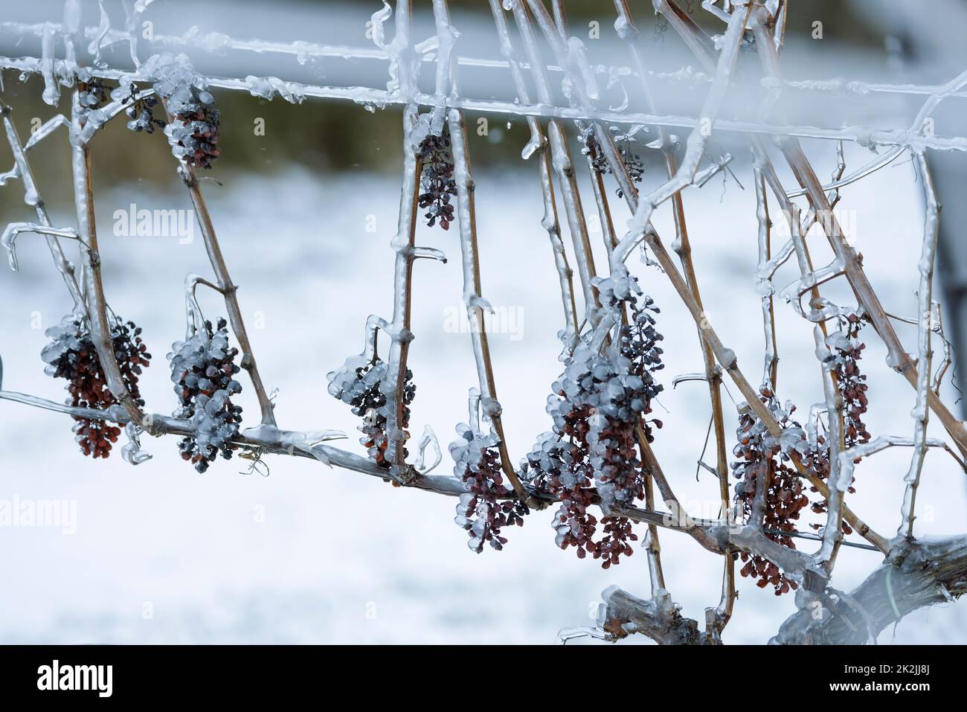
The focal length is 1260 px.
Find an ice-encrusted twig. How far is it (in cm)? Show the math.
Pixel: (922, 350)
Opposite edges: (911, 538), (925, 158)
Size in the image = √((925 − 911)² + (538 − 158)²) = 380 px
Physical size ≈ 28.4 cm
Distance from the camera = focal length × physical size / size in the image = 1260 × 28.4 / 380 = 94.2 cm
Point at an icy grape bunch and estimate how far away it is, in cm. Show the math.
Pixel: (603, 424)
Opposite edges: (580, 554), (627, 279)
Size in the image = √((627 − 580)² + (554 − 279)²) = 279 px
Physical size ≈ 21.5 cm
Distance from the camera = focal length × physical size / size in the image = 1260 × 21.5 / 279 = 97.1 cm
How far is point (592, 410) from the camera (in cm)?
96.0
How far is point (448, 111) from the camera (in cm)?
102.1
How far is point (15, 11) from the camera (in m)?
1.251
